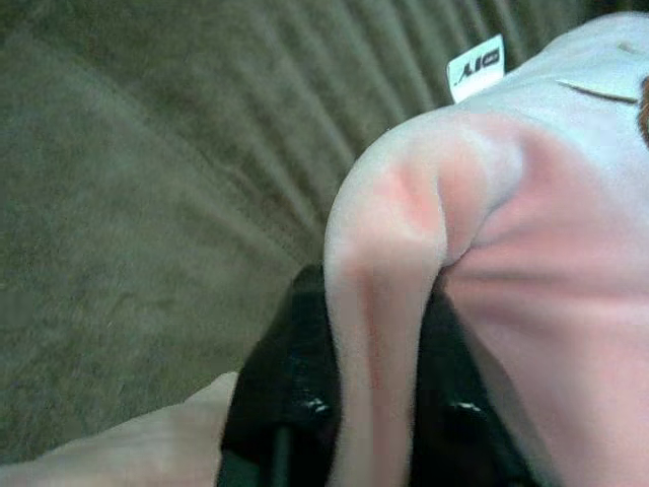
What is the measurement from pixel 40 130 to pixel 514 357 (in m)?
0.261

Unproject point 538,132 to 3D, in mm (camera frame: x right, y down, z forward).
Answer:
(47, -25, 92)

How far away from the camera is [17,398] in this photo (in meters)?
0.181

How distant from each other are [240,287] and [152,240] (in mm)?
65

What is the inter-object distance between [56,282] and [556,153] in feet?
0.739

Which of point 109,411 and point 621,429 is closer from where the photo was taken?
point 621,429

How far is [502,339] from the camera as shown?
9.2 centimetres

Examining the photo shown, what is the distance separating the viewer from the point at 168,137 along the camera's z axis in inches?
10.53

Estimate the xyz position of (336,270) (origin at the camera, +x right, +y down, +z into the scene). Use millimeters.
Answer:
(1, 4, 68)

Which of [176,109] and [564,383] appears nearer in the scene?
[564,383]

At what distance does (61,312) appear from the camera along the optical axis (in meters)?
0.205

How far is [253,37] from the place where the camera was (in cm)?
29.5

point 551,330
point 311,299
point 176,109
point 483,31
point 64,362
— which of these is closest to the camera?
point 311,299

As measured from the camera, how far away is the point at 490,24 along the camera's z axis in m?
0.375

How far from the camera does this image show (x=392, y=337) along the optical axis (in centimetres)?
6.3

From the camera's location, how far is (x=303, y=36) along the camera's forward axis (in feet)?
1.025

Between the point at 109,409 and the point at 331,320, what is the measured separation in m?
0.182

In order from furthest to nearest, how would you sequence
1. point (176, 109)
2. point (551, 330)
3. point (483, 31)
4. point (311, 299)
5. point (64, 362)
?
point (483, 31) → point (176, 109) → point (64, 362) → point (551, 330) → point (311, 299)

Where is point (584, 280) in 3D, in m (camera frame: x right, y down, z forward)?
(0.056, 0.008, 0.090)

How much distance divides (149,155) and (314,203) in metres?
0.126

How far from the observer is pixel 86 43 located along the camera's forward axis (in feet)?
0.826

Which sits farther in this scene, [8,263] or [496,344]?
[8,263]

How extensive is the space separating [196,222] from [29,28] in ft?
0.476
